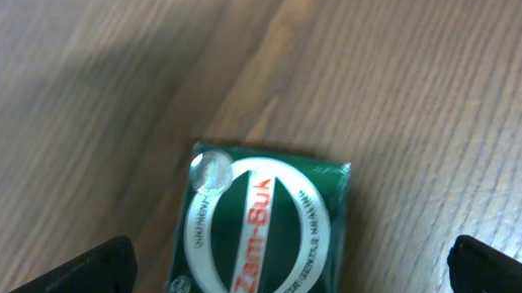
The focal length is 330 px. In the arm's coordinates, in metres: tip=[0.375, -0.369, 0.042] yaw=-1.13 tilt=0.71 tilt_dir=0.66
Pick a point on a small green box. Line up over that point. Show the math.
Small green box: pixel (260, 231)
Where the gripper would land: (298, 248)
Gap right in the image ≈ -0.014 m
Gap up in the image ≈ 0.005 m
Image right, in the arm's axes = (cos(yaw), sin(yaw)) = (cos(-1.13), sin(-1.13)) = (0.427, -0.904)
Image up, in the arm's axes = (-sin(yaw), cos(yaw)) = (0.904, 0.427)
Move = gap right × image right + gap up × image up = -0.014 × (0.427, -0.904) + 0.005 × (0.904, 0.427) = (-0.001, 0.015) m
New position = tip + move = (0.375, -0.369) + (-0.001, 0.015) = (0.374, -0.354) m
Length of the move = √((-0.001)² + 0.015²) = 0.015 m
Already lined up (within 0.02 m)? 0.015 < 0.02, so yes
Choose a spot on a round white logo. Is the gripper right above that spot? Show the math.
Round white logo: pixel (269, 170)
Where the gripper would land: (298, 248)
Gap right in the image ≈ -0.011 m
Gap up in the image ≈ 0.028 m
Image right, in the arm's axes = (cos(yaw), sin(yaw)) = (cos(-1.13), sin(-1.13)) = (0.427, -0.904)
Image up, in the arm's axes = (-sin(yaw), cos(yaw)) = (0.904, 0.427)
Move = gap right × image right + gap up × image up = -0.011 × (0.427, -0.904) + 0.028 × (0.904, 0.427) = (0.021, 0.022) m
New position = tip + move = (0.375, -0.369) + (0.021, 0.022) = (0.396, -0.347) m
Length of the move = √(0.021² + 0.022²) = 0.030 m
Lined up (within 0.02 m)? 0.030 ≥ 0.02, so no
